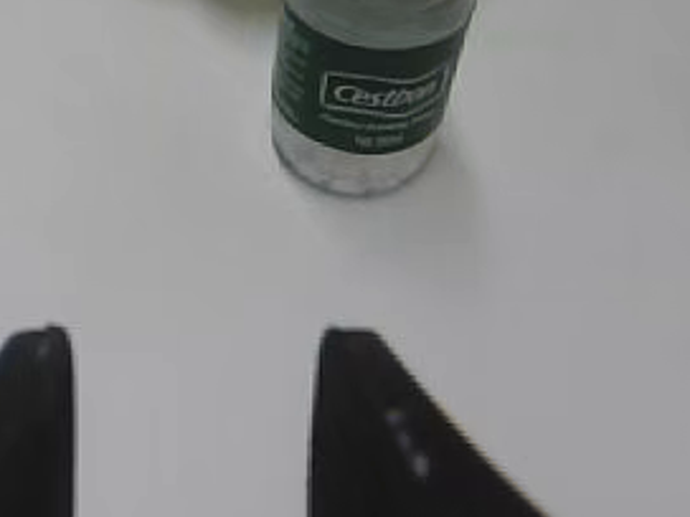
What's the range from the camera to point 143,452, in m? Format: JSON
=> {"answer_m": 0.386}
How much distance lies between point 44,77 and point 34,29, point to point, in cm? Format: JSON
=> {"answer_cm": 2.7}
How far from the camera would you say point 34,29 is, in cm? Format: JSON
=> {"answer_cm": 48.3}
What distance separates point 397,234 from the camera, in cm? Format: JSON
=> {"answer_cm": 44.7}
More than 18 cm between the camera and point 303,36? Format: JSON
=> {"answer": true}
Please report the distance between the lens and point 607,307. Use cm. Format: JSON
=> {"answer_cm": 44.1}
